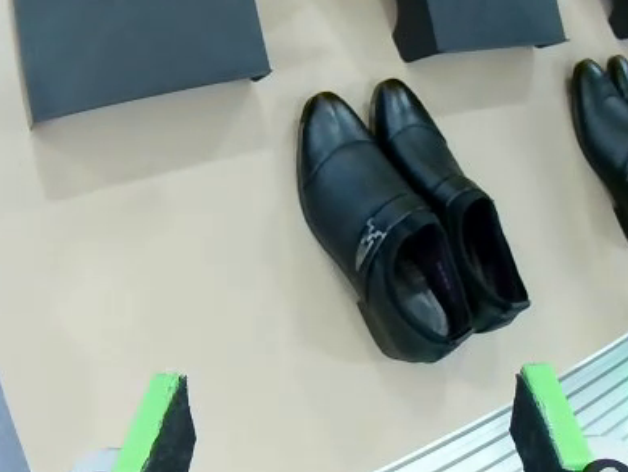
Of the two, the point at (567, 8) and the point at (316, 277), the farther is the point at (567, 8).
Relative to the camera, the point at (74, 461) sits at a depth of 438 millimetres.
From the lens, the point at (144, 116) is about 520 millimetres away.
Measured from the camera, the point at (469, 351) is 587 millimetres away.
